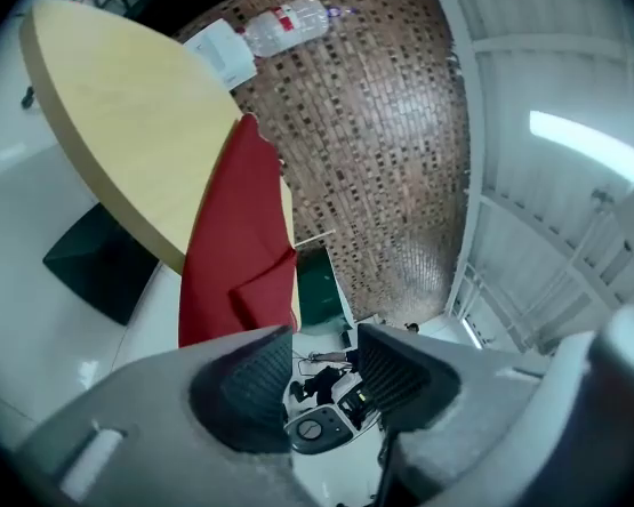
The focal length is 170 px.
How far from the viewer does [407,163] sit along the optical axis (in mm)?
1344

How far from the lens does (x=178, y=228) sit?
152mm

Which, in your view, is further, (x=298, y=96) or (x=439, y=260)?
(x=439, y=260)

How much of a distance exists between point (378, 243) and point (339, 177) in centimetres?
94.6

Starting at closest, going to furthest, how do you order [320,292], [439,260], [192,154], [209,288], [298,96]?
1. [209,288]
2. [192,154]
3. [298,96]
4. [320,292]
5. [439,260]

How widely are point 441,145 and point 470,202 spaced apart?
39.83 inches

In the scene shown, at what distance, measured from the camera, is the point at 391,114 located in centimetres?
105.7

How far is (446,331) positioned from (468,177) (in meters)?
4.10

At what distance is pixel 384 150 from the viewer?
1251mm

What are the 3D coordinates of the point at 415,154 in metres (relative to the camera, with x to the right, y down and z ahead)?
(0.886, -0.897, 1.288)

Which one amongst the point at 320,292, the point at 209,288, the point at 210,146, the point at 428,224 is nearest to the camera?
the point at 209,288

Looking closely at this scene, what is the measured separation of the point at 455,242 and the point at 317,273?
7.203 ft

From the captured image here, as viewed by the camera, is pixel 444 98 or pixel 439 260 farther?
pixel 439 260

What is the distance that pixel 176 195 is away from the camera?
0.16 m

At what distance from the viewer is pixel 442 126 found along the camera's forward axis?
1.11m

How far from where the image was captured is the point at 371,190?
148.5 cm

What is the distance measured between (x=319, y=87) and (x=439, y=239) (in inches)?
89.05

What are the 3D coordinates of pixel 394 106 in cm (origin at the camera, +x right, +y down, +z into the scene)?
(59.7, -115.4, 101.4)

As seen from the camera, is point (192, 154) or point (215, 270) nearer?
point (215, 270)

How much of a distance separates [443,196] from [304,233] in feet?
5.34

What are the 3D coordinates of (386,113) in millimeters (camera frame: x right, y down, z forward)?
(533, -1096, 1050)

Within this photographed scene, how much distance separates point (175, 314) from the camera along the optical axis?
0.72 metres

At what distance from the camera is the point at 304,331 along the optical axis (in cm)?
180.2
